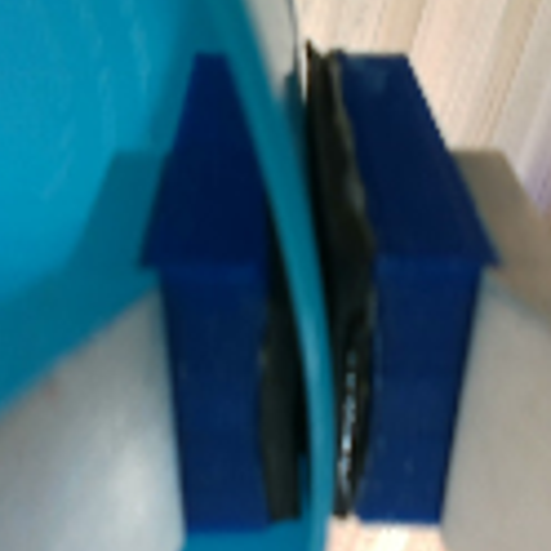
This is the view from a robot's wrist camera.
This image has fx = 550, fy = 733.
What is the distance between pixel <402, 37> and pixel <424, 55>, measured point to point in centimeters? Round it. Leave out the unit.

2

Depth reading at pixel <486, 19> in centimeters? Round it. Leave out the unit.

46

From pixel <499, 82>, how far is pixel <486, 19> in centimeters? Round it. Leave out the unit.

4

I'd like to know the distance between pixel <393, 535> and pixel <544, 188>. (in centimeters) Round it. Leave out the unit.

33

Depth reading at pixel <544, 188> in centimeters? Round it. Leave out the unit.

52

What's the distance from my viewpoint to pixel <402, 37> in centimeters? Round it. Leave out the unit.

46

